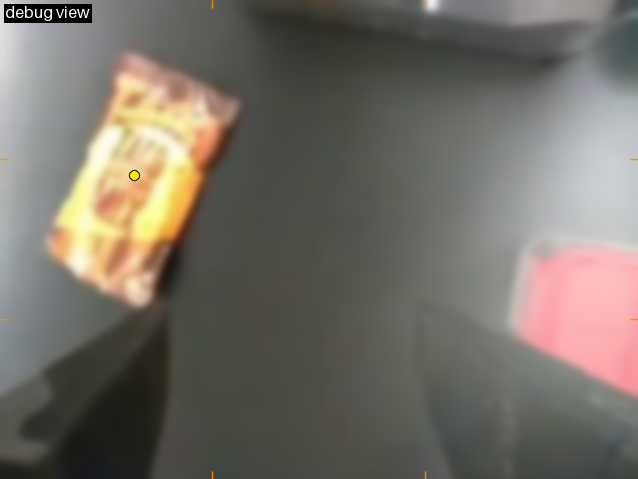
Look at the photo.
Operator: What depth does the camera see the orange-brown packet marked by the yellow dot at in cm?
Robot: 30.8 cm
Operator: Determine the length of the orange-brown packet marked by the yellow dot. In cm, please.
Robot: 12.5 cm
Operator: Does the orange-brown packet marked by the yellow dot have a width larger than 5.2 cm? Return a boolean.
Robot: true
